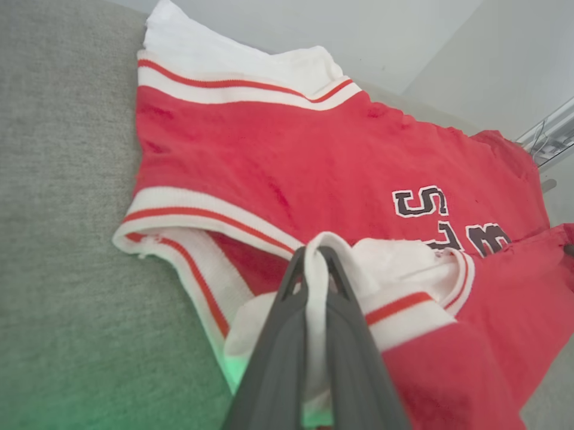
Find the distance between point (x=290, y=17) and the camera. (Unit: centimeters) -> That's 38.5 cm.
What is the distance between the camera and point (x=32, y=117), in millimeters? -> Close to 137 mm.
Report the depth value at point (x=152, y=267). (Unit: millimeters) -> Roughly 119 mm.
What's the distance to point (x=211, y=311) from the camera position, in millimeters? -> That's 114 mm.
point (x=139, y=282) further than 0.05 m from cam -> Yes.
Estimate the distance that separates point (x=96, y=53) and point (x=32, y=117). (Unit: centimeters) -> It comes to 6.7 cm.
